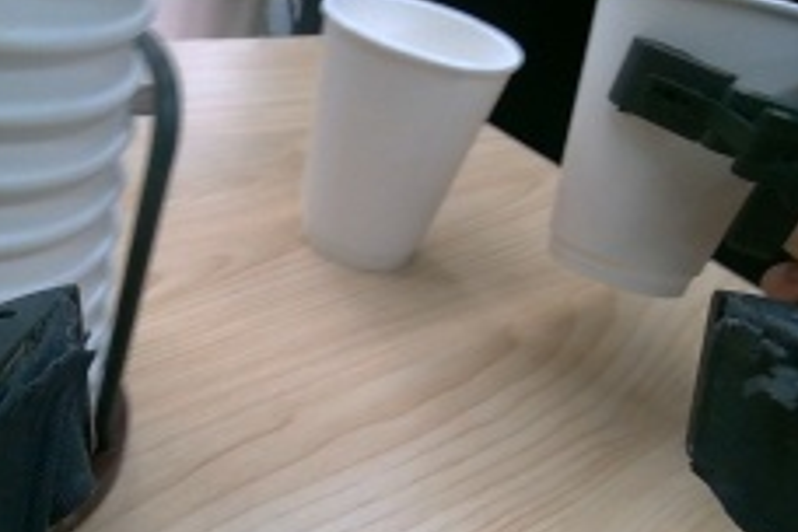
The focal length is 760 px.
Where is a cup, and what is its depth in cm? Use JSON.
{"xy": [421, 64], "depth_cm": 29.6}
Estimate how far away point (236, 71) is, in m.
0.537
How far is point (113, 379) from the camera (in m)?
0.215
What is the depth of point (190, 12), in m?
2.111
